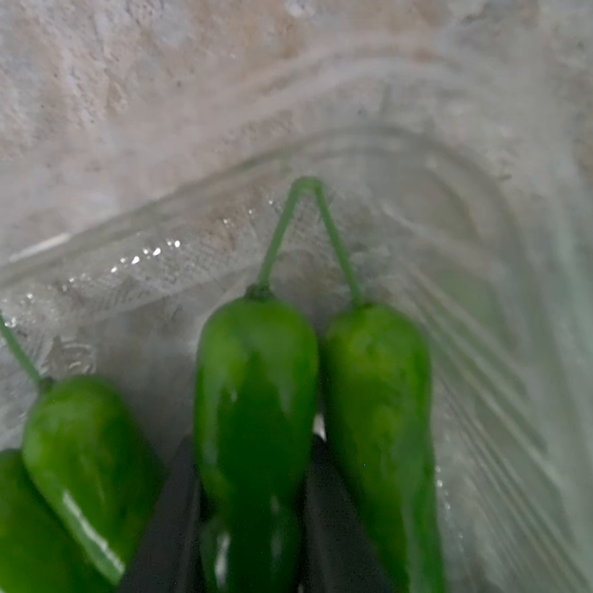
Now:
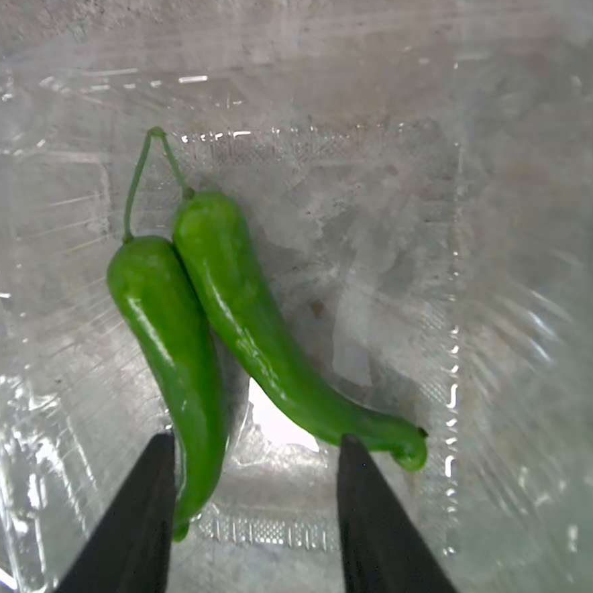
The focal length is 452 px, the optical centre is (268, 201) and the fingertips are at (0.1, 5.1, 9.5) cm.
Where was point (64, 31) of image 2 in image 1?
out of view
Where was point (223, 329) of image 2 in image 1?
[108, 571]
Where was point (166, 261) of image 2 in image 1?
[13, 502]
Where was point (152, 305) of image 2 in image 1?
[3, 561]
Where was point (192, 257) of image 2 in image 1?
[49, 491]
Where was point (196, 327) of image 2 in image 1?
[65, 572]
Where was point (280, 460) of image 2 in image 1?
out of view
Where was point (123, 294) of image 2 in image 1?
out of view
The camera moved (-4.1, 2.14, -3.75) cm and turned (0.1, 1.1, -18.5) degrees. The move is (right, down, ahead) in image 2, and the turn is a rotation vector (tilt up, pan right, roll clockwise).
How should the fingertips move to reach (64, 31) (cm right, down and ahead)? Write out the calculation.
In image 1: out of view, so can't triangulate
Estimated depth ≈ 15.2 cm
Right of the camera ≈ -6.8 cm
Down from the camera ≈ -5.3 cm
From the fingertips = (right, down, depth) - fingertips = (-6.8, -5.3, 15.2) - (0.1, 5.1, 9.5) = (-6.9, -10.4, 5.7) cm
If I closed now, would that point be between the fingertips? no
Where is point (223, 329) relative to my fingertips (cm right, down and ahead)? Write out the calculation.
In image 1: (108, 571)
Lens distortion: small
With the camera's turn undone = (108, 571) rotated by (-0.1, -1.1, 18.5) degrees = (-13, 504)
Parallax in x = -13 - 223 = -236 px
Pixels from centre = -13 - 268 = -281 px
Depth = (focal length × move right - pixels from centre × move ahead) / parallax = (452 × (-4.1) - (-281) × (-3.75)) / (-236) = (-1853.2 - 1053.75) / (-236) = -2906.95 / (-236) = 12.3 cm
Right of the camera ≈ -1.2 cm
Down from the camera ≈ 3.3 cm
From the fingertips = (right, down, depth) - fingertips = (-1.2, 3.3, 12.3) - (0.1, 5.1, 9.5) = (-1.3, -1.8, 2.8) cm
If I closed now, would that point be between the fingertips? no
